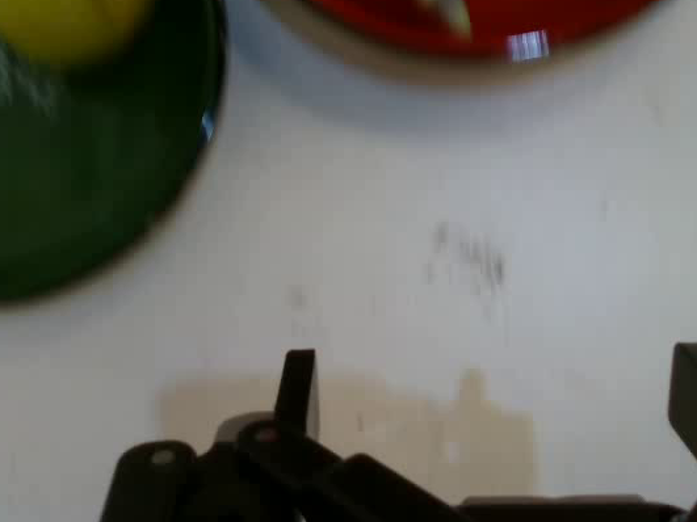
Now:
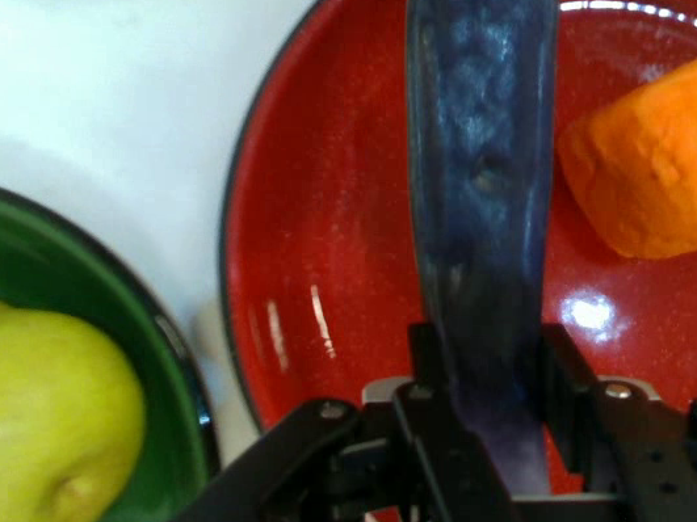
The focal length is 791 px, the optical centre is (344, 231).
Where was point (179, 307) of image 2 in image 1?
out of view
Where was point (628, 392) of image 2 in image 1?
out of view
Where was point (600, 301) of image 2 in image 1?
out of view
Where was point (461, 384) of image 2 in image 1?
out of view
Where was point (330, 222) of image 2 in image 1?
out of view
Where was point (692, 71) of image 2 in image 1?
out of view
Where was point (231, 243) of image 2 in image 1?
out of view
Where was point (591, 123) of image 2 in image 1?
out of view
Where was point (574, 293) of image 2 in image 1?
out of view
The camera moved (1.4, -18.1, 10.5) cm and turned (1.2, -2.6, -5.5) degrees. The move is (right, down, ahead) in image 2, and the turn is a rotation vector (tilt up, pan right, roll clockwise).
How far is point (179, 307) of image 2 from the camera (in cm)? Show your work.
Match in image 1: out of view, so can't triangulate
Depth by eye ~ 28.8 cm
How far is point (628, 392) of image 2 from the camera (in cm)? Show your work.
Match in image 1: out of view, so can't triangulate
Depth by eye ~ 13.7 cm
